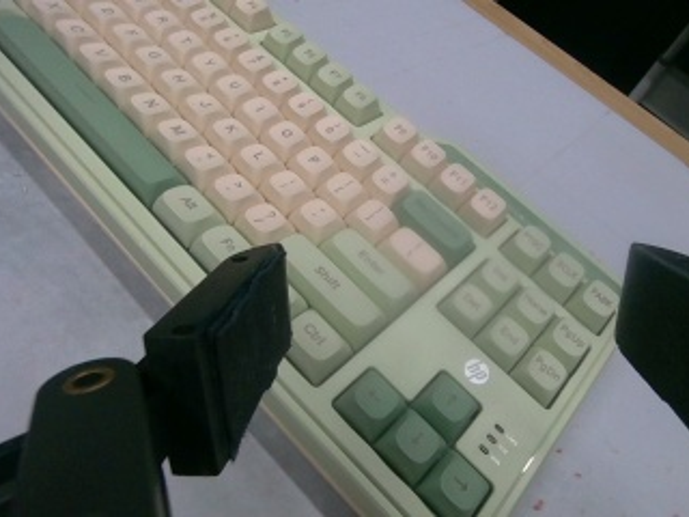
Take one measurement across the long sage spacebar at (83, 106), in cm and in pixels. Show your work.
Actual size ≈ 1.7 cm
Opposite edges: (69, 120), (100, 91)
Size in the image = √((100 − 69)² + (120 − 91)²) = 42 px
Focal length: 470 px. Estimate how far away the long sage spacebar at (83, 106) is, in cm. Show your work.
Distance from the camera = focal length × actual size / size in the image = 470 × 1.7 / 42 = 19.0 cm
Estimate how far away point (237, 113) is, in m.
0.214
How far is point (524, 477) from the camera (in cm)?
16.0
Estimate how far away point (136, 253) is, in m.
0.173
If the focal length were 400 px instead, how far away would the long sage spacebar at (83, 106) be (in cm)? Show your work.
Distance from the camera = focal length × actual size / size in the image = 400 × 1.7 / 42 = 16.2 cm
